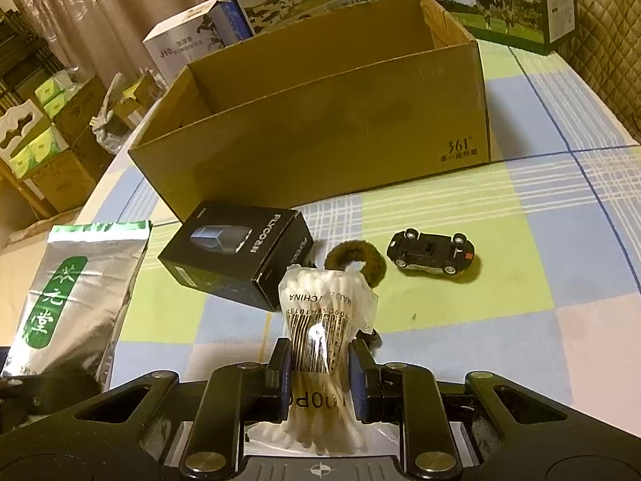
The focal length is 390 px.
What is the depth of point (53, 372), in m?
0.146
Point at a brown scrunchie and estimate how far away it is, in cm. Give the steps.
Pixel: (351, 250)
Endpoints: (332, 249), (386, 271)
Size in the image = √((386 − 332)² + (271 − 249)²) = 58 px
Physical size ≈ 4.8 cm
Distance from the camera = focal length × physical size / size in the image = 390 × 4.8 / 58 = 32.3 cm
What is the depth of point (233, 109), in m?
0.312
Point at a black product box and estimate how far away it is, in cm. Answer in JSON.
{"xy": [229, 250], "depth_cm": 32.5}
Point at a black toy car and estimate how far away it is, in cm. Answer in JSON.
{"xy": [412, 248], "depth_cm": 29.4}
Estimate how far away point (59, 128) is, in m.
1.035
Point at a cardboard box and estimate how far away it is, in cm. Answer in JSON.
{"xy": [360, 97], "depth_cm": 30.3}
